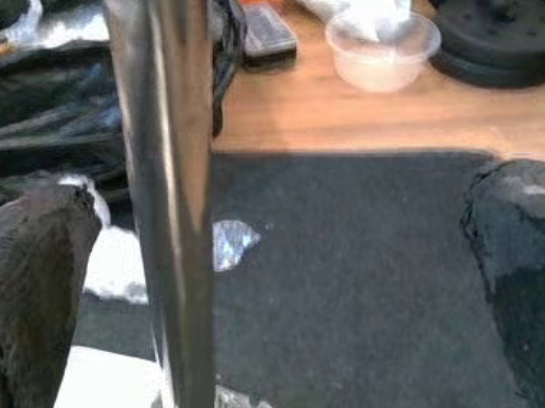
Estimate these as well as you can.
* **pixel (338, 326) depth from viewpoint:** 575 millimeters
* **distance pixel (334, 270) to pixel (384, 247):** 65 millimeters
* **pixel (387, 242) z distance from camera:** 649 millimeters
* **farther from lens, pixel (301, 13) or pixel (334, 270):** pixel (301, 13)
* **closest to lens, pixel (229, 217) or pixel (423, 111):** pixel (229, 217)
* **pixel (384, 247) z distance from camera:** 644 millimeters
